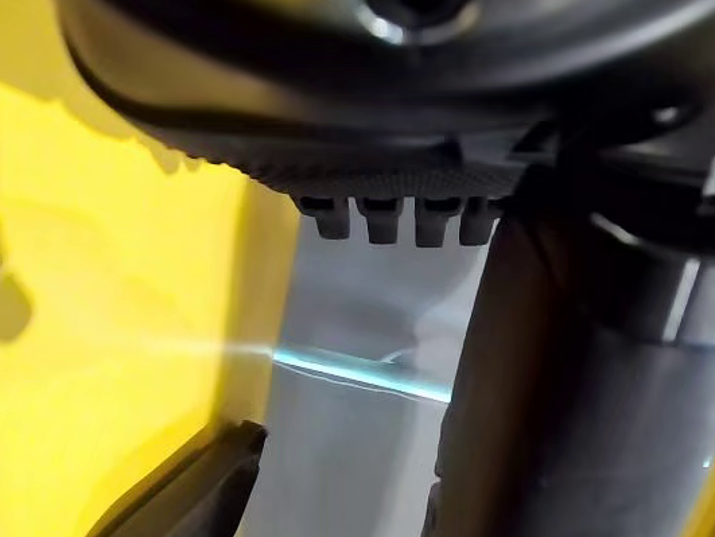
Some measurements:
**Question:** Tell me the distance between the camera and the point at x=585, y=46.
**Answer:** 40 mm.

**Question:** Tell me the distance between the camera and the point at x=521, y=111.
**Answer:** 47 mm.

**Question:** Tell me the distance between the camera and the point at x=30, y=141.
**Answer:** 144 mm.

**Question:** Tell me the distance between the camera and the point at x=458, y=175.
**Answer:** 66 mm.

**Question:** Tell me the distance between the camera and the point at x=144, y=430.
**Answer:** 261 mm.

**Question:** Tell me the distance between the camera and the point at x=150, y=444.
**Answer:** 271 mm.

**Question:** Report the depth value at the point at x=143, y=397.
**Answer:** 251 mm.

